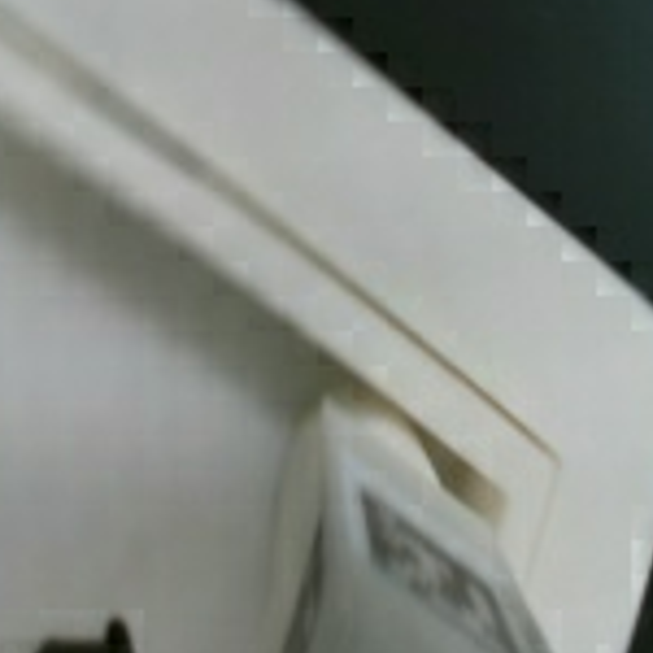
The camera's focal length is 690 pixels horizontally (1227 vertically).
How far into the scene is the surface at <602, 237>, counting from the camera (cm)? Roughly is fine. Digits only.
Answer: 15
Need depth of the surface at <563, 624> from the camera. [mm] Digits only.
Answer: 123
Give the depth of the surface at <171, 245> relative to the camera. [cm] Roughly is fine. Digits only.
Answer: 14
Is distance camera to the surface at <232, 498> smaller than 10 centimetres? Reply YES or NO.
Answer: NO
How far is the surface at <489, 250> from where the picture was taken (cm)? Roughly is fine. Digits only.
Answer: 12
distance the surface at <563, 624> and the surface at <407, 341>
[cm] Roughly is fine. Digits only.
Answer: 4
